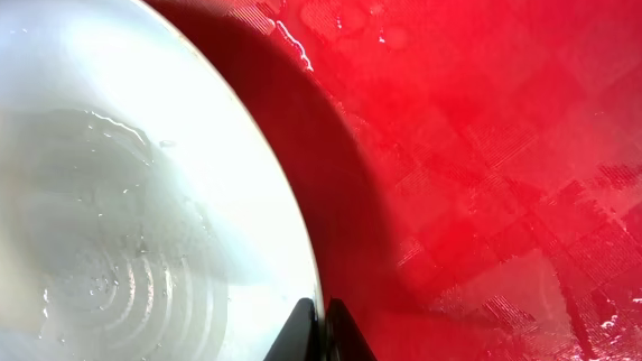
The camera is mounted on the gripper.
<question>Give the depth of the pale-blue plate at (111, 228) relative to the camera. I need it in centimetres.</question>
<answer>11.1 cm.</answer>
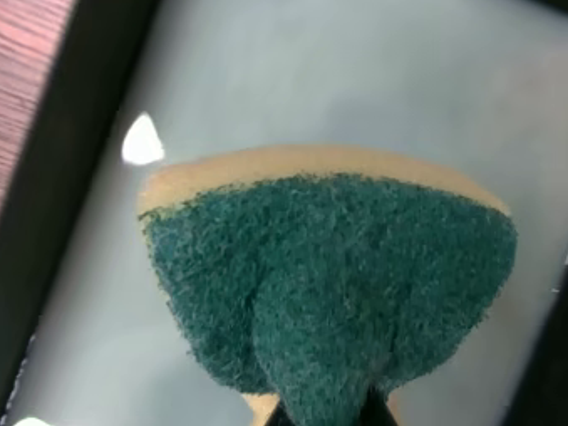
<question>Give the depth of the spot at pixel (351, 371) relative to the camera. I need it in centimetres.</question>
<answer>7.6 cm.</answer>
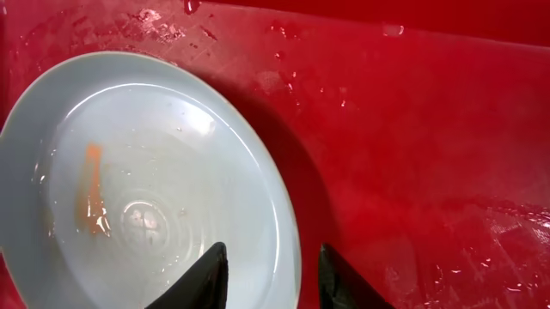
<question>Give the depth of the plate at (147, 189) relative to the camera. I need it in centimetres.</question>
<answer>15.4 cm.</answer>
